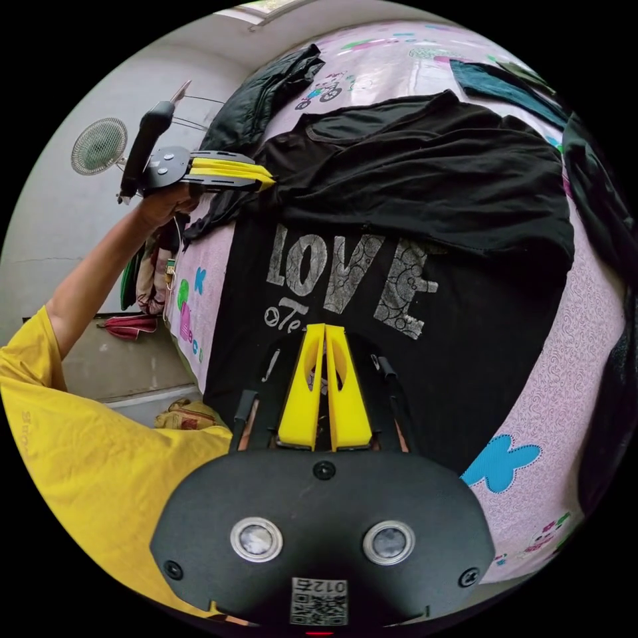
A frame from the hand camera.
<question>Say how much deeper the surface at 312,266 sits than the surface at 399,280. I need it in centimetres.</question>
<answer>Depth difference is 6.4 centimetres.</answer>
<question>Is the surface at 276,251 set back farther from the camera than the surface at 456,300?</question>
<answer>Yes.</answer>
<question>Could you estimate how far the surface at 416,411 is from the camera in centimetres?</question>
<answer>The depth is 16.2 centimetres.</answer>
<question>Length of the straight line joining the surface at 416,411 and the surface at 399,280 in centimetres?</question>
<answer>Straight line: 13.2 centimetres.</answer>
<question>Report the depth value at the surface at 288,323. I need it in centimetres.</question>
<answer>It's 26.4 centimetres away.</answer>
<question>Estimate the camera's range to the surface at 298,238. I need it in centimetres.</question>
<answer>25.1 centimetres from the camera.</answer>
